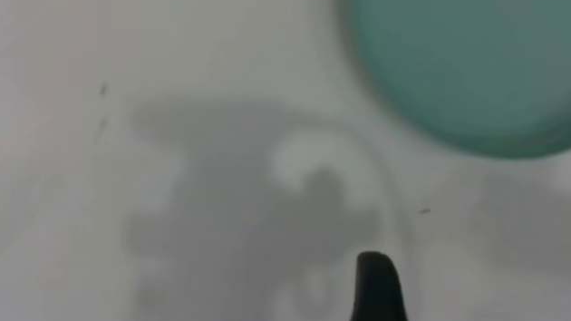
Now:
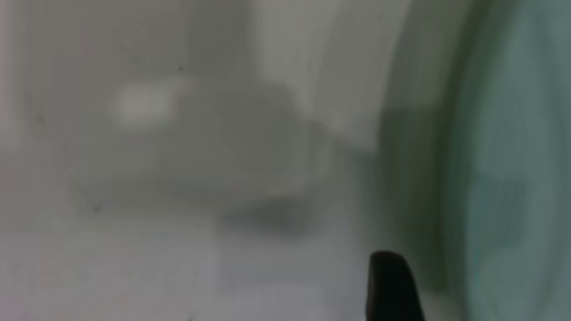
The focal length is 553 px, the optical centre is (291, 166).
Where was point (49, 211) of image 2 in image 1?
out of view
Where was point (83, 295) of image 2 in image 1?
[223, 12]
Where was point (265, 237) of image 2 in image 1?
[296, 10]
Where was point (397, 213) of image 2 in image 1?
[356, 15]
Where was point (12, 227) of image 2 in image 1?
out of view
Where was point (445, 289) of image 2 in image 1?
[376, 57]
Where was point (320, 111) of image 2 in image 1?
out of view
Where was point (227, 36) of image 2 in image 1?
out of view
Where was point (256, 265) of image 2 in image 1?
[291, 22]
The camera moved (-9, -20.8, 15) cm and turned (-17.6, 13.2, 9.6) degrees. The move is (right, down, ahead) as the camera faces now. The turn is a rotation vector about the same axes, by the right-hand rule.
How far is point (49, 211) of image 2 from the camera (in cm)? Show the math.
Same point in image 1: out of view, so can't triangulate
Estimated depth: about 12.4 cm
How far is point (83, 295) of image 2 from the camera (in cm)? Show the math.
Same point in image 1: (223, 12)
Lens distortion: small
With the camera's turn undone = (223, 12) rotated by (17.6, -13.2, -9.6) degrees = (18, -185)
Shift in y = -185 - 295 = -480 px
Pixels from centre = -185 - 166 = -351 px
Depth = (focal length * move down - pixels from centre * move ahead) / shift = (553 * (-20.8) - (-351) * 15) / (-480) = (-11502.4 - (-5265)) / (-480) = -6237.4 / (-480) = 13.0 cm
